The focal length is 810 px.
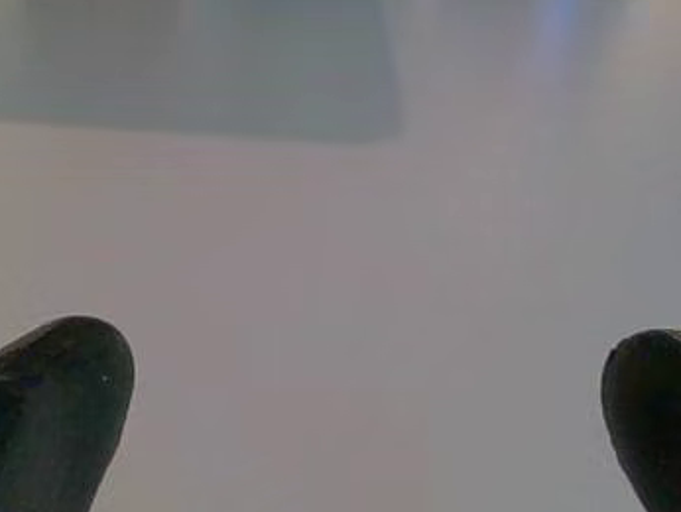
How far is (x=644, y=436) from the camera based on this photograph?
0.097 metres

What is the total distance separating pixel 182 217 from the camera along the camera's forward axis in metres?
0.289

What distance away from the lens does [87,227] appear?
278 mm

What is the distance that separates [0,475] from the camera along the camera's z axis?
6.6 centimetres

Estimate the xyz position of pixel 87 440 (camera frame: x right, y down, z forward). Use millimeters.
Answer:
(-29, 21, 90)

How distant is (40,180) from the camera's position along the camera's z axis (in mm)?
307

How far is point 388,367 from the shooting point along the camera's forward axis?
221 millimetres

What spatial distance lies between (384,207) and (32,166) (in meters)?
0.141

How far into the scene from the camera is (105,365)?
0.097 meters

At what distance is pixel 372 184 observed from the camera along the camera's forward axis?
32.5 centimetres

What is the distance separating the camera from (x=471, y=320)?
0.245 m

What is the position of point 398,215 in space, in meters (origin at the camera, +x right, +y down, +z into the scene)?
(0.022, -0.015, 0.304)

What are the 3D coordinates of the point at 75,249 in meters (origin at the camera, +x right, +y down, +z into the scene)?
(-0.088, -0.002, 0.265)
